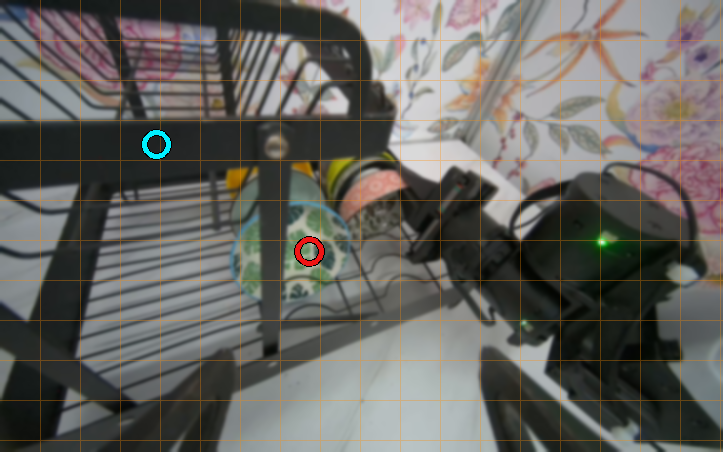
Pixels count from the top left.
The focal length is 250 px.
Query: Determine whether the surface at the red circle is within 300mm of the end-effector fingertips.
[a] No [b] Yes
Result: b
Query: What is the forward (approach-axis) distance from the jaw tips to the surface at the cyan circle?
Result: 15mm.
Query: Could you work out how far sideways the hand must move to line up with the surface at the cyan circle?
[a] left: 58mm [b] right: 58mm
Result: a
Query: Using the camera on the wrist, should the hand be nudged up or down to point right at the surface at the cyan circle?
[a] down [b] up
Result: b
